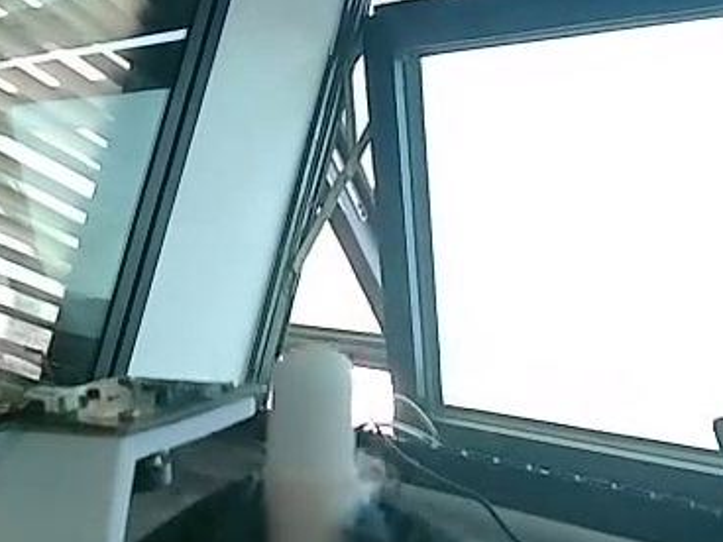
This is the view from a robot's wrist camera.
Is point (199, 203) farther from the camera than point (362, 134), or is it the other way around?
point (362, 134)

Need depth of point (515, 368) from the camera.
about 929 millimeters

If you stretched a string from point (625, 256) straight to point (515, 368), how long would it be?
about 170 millimeters

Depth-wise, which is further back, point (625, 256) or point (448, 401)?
point (448, 401)

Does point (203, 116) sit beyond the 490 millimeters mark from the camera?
yep

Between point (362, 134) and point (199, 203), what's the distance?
about 254 millimeters

